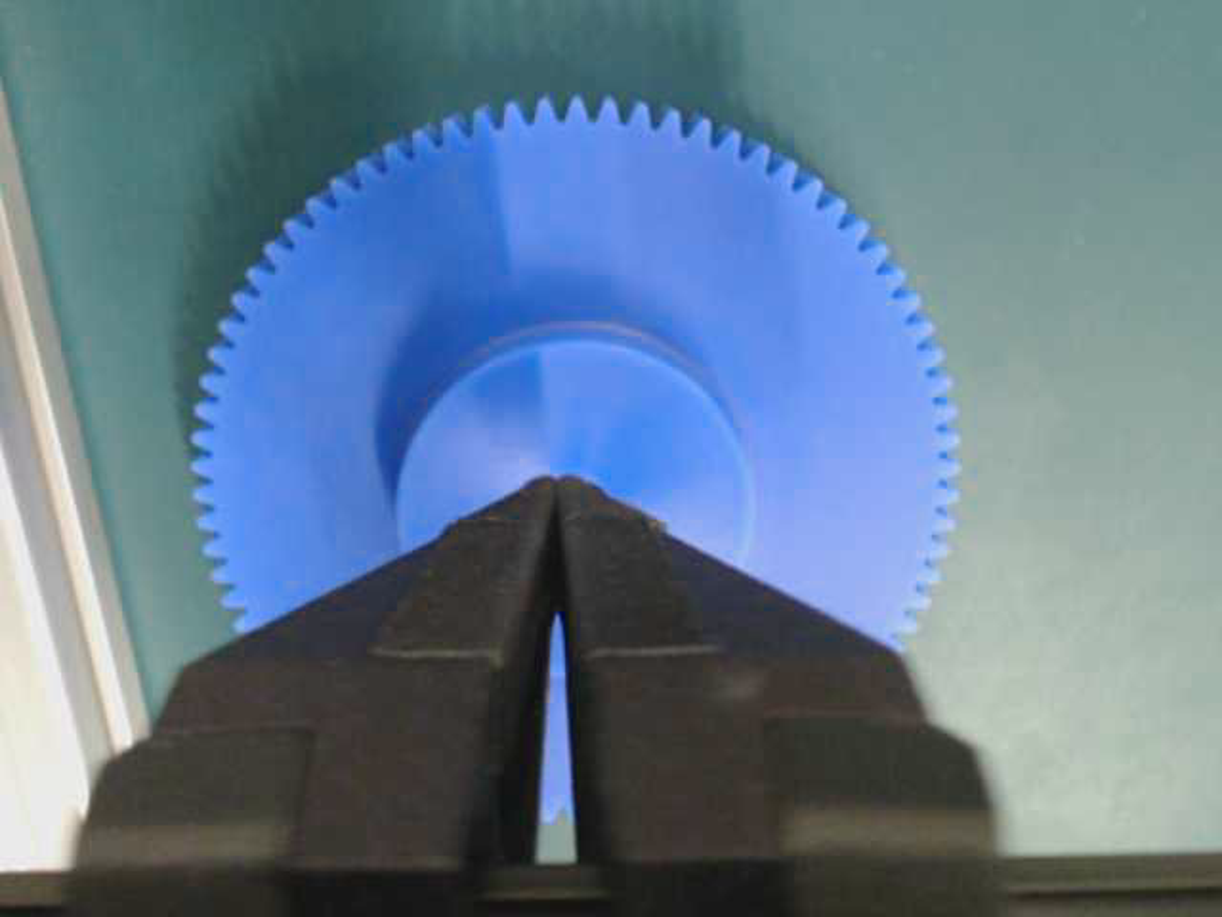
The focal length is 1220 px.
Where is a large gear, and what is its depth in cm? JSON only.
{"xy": [573, 362], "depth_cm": 18.5}
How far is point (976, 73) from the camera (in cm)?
19.4
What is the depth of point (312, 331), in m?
0.19
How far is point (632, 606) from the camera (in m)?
0.11
